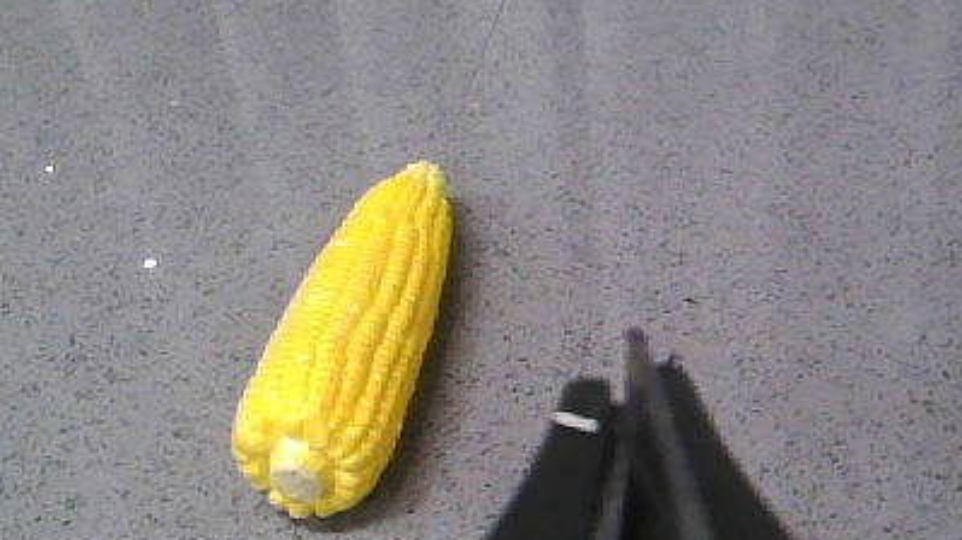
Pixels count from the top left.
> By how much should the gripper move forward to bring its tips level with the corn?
Approximately 22.0 cm
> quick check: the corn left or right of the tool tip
Left
